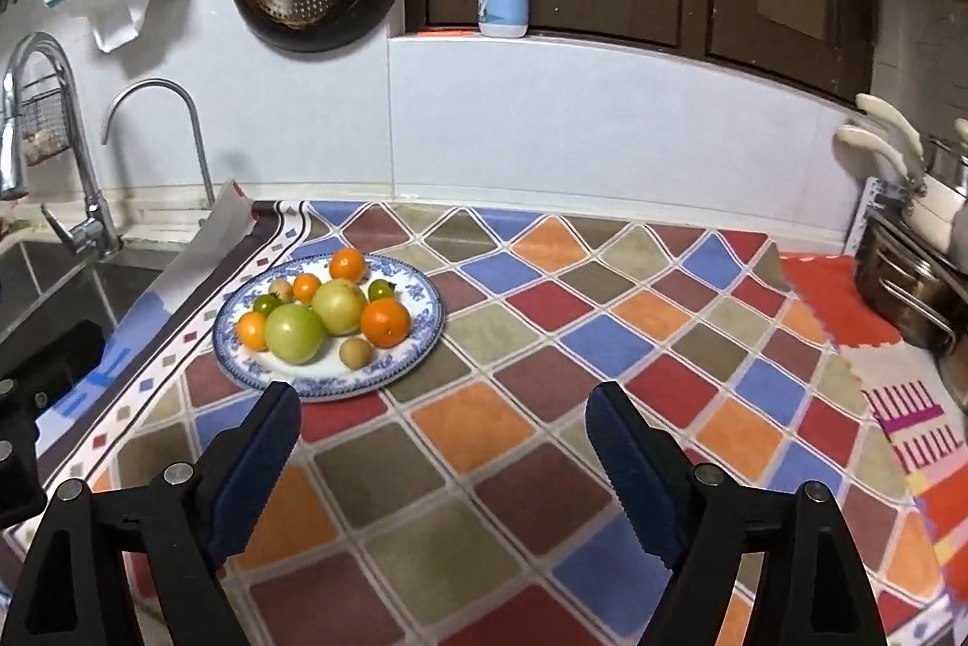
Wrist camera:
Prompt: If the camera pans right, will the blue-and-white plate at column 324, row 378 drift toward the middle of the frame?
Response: No

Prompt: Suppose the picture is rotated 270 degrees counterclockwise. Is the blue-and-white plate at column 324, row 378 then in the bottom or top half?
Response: Top

